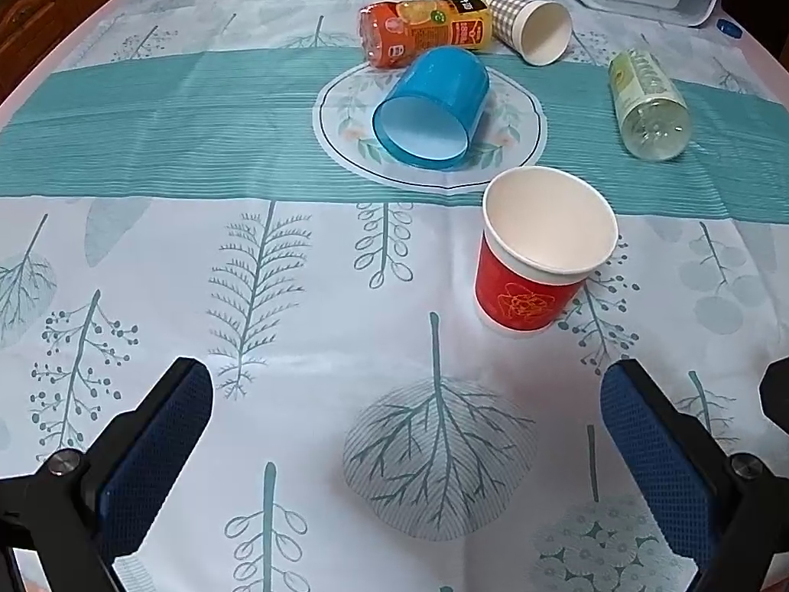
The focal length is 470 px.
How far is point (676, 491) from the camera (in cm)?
6.8
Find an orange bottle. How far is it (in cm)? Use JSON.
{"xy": [423, 30], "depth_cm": 41.8}
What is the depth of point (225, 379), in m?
0.241
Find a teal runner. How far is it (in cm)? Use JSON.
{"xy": [189, 125], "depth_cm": 38.6}
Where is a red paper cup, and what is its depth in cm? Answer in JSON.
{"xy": [537, 252], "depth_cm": 22.6}
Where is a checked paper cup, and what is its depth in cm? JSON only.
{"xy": [530, 27], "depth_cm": 43.7}
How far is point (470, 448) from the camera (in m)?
0.220
